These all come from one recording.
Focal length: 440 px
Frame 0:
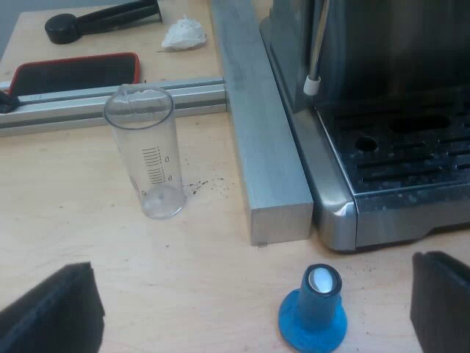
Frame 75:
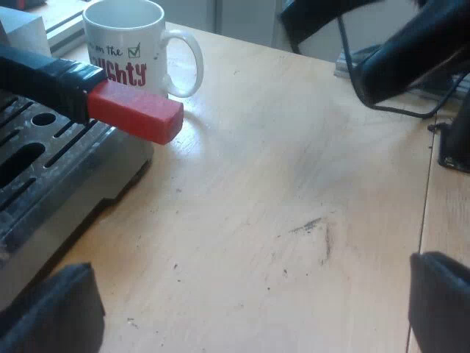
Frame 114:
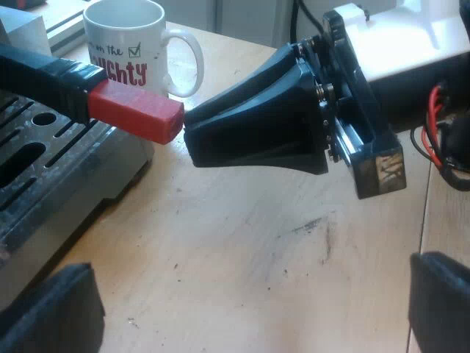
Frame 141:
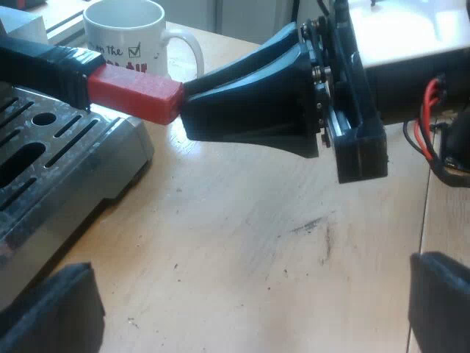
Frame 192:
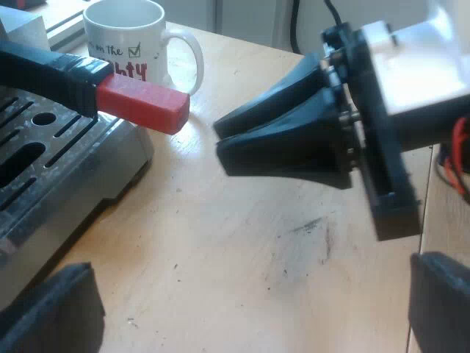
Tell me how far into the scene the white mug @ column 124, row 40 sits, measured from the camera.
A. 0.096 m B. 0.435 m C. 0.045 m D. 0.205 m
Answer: B.
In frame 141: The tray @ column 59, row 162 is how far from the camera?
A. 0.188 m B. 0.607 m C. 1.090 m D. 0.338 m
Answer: D.
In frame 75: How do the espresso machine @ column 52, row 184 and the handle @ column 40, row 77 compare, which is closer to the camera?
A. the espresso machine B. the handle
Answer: B.
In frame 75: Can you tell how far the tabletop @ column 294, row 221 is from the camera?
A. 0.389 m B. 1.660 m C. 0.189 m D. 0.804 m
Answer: A.
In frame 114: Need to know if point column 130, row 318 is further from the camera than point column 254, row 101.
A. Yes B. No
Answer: A.
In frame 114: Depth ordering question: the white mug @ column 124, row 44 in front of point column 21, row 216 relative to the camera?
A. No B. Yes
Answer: A.
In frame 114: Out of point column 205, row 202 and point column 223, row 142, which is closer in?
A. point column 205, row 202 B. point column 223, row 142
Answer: B.
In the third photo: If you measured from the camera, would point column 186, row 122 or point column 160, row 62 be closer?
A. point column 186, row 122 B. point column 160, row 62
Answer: A.
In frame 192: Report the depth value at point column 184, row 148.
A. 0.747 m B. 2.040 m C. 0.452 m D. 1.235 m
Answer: C.
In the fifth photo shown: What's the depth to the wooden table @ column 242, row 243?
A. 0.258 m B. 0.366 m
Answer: B.
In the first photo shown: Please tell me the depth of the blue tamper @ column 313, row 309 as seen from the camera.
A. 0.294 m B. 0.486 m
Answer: A.
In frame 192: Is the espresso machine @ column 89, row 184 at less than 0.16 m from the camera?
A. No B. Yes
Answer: A.
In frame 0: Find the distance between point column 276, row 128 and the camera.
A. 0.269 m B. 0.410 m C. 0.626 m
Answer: B.
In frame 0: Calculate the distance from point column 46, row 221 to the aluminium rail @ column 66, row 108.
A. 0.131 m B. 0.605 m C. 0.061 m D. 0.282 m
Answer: A.
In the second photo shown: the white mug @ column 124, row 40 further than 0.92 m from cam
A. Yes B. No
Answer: B.
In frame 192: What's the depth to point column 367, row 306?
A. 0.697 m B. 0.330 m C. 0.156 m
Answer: B.
